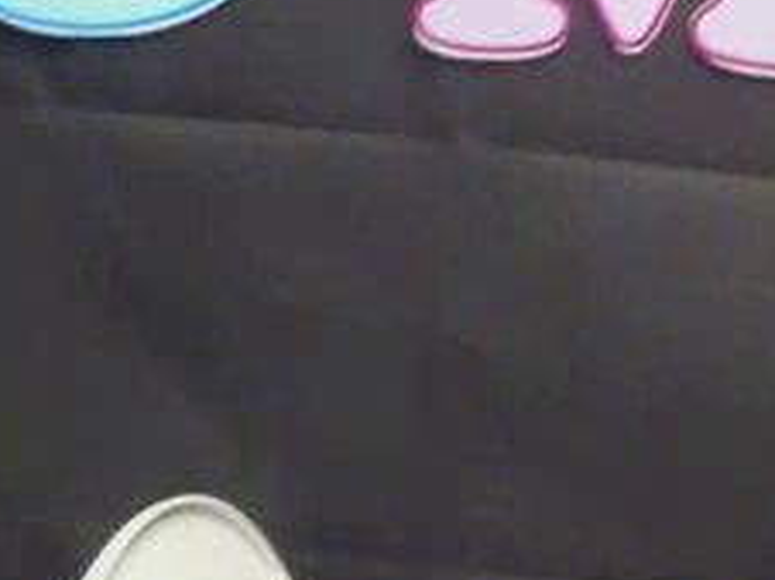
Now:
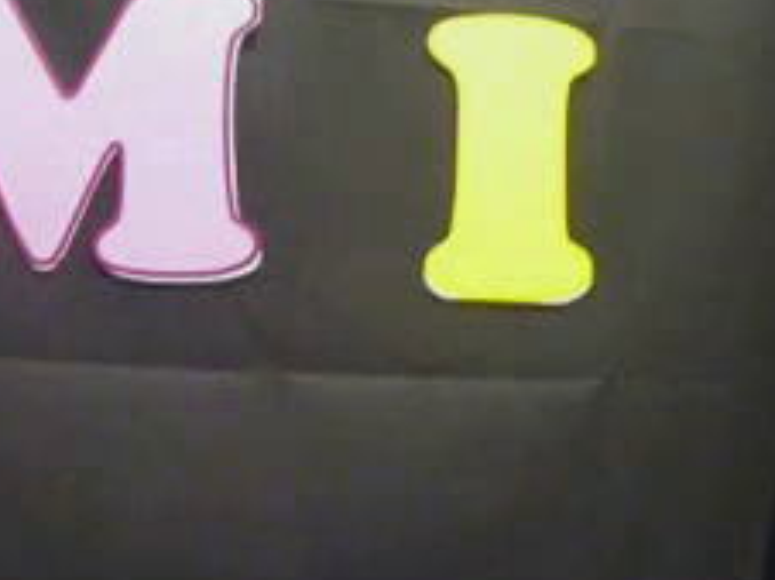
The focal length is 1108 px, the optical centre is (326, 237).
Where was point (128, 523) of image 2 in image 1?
[705, 361]
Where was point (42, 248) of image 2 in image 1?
[631, 26]
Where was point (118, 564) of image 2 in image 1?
[685, 408]
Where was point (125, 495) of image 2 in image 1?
[707, 328]
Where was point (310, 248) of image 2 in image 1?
out of view
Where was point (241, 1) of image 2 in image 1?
out of view
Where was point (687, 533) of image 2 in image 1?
out of view
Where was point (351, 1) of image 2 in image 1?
out of view
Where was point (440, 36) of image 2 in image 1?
out of view
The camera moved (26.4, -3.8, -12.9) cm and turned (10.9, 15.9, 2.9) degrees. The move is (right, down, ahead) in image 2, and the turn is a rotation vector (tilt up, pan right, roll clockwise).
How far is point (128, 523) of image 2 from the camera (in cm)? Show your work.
In image 1: (705, 361)
Lens distortion: too large to triangulate
Estimated depth ≈ 101.1 cm
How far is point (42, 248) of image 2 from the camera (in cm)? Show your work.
In image 1: (631, 26)
Lens distortion: too large to triangulate
Estimated depth ≈ 100.8 cm
